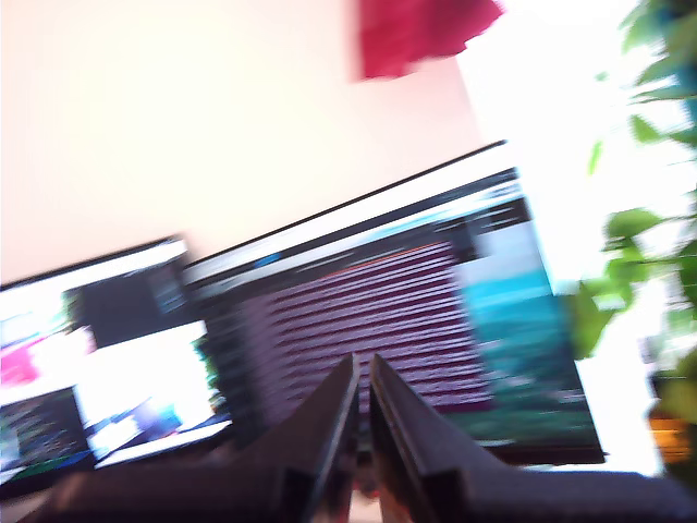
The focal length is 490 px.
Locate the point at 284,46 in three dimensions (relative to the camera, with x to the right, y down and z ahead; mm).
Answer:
(-95, -293, 677)

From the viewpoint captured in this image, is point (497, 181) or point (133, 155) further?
point (133, 155)

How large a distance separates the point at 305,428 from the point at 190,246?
0.71 m

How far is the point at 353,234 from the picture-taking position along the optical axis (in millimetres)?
617

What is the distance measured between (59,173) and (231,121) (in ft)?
1.03

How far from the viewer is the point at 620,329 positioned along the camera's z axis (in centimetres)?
50.8

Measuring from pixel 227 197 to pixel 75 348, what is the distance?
1.244 feet

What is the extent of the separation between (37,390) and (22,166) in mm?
376

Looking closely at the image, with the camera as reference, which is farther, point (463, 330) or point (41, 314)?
point (41, 314)

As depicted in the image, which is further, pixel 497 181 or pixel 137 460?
pixel 137 460

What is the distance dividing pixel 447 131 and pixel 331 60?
0.611 ft

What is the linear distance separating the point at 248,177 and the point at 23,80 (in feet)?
1.38

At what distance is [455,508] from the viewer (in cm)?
5.5

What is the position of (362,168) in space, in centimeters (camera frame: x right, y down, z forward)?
(0.9, -12.4, 65.6)

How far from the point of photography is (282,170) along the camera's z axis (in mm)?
697

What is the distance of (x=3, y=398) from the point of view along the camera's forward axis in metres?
0.85

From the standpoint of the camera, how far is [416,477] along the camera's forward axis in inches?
2.98

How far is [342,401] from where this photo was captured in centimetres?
10.1

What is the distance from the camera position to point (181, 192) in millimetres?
752

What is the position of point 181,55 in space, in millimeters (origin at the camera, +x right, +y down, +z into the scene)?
(-252, -301, 725)

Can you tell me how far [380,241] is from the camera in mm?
596
